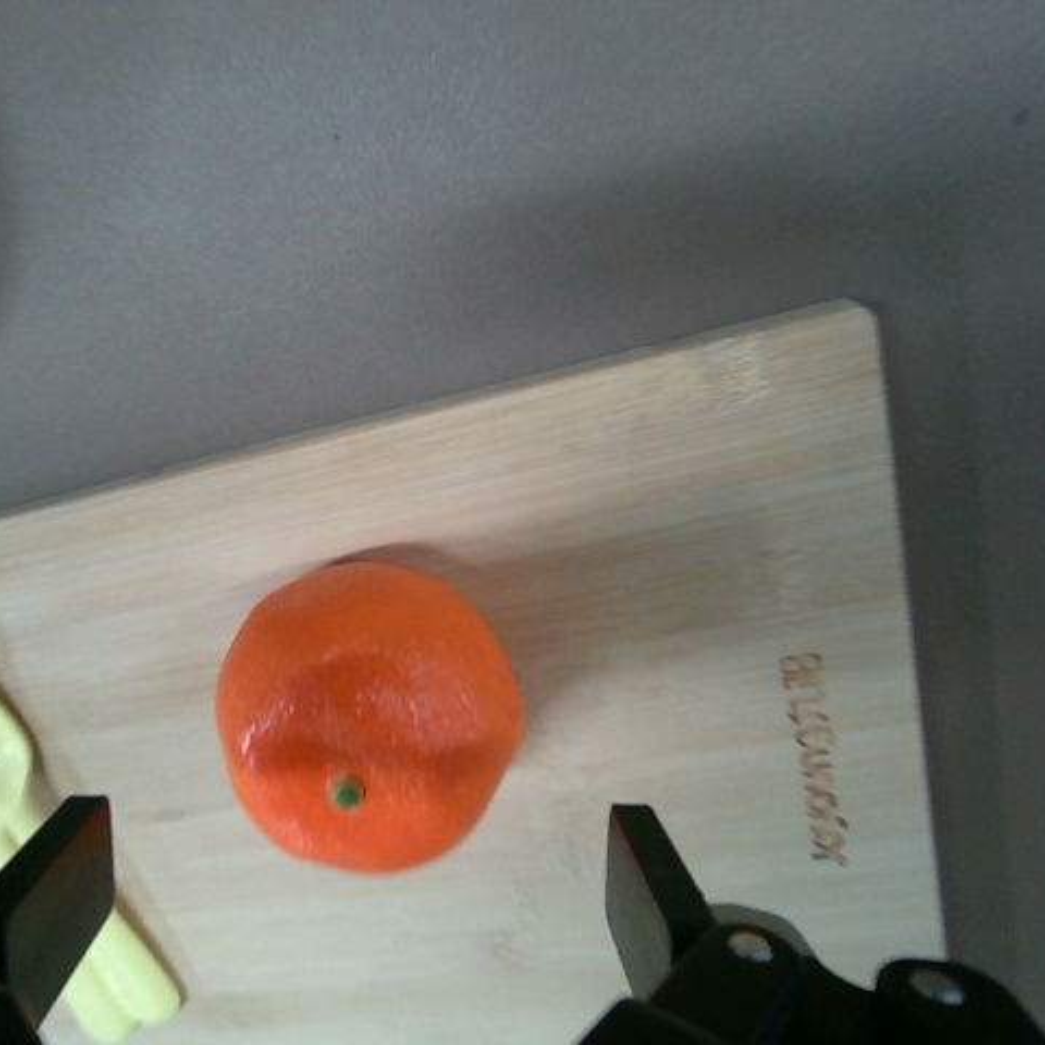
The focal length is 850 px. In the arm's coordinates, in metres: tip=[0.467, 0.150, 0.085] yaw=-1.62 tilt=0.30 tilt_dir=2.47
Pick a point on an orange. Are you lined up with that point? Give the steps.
Orange: pixel (371, 706)
Where the gripper would land: (386, 778)
Gap right in the picture: about -0.004 m
Gap up in the picture: about 0.016 m
Picture right, in the arm's axes = (cos(yaw), sin(yaw)) = (cos(-1.62), sin(-1.62)) = (-0.049, -0.999)
Picture up, in the arm's axes = (-sin(yaw), cos(yaw)) = (0.999, -0.049)
Move = gap right * picture right + gap up * picture up = -0.004 * (-0.049, -0.999) + 0.016 * (0.999, -0.049) = (0.016, 0.003) m
Target = tip + move = (0.467, 0.150) + (0.016, 0.003) = (0.483, 0.153) m
Length of the move = sqrt(0.016^2 + 0.003^2) = 0.016 m
Lined up (within 0.02 m)? 0.016 < 0.02, so yes
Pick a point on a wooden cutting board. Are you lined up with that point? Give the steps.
Wooden cutting board: pixel (671, 532)
Where the gripper would land: (386, 778)
Gap right in the picture: about 0.063 m
Gap up in the picture: about 0.040 m
Picture right, in the arm's axes = (cos(yaw), sin(yaw)) = (cos(-1.62), sin(-1.62)) = (-0.049, -0.999)
Picture up, in the arm's axes = (-sin(yaw), cos(yaw)) = (0.999, -0.049)
Move = gap right * picture right + gap up * picture up = 0.063 * (-0.049, -0.999) + 0.040 * (0.999, -0.049) = (0.037, -0.065) m
Target = tip + move = (0.467, 0.150) + (0.037, -0.065) = (0.504, 0.085) m
Length of the move = sqrt(0.037^2 + (-0.065)^2) = 0.075 m
Lined up (within 0.02 m)? 0.075 >= 0.02, so no
